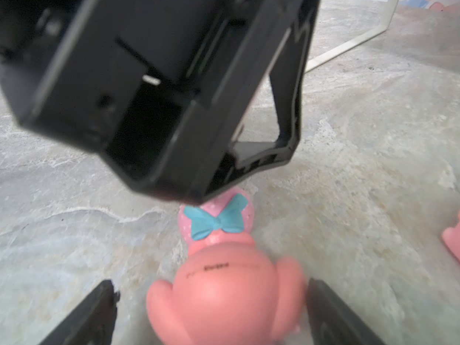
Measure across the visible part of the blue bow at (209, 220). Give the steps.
Physical span ≈ 2.3 cm
Endpoints: (191, 225), (241, 212)
Span in pixels = √((241 - 191)² + (225 - 212)²) = 52 px
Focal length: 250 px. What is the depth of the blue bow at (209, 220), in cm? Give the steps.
Depth = focal length × physical span / span in pixels = 250 × 2.3 / 52 = 11.1 cm
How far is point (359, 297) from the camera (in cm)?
11.0
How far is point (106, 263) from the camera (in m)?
0.128
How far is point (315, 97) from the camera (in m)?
0.223
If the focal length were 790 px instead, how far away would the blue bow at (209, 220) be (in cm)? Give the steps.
Depth = focal length × physical span / span in pixels = 790 × 2.3 / 52 = 34.9 cm
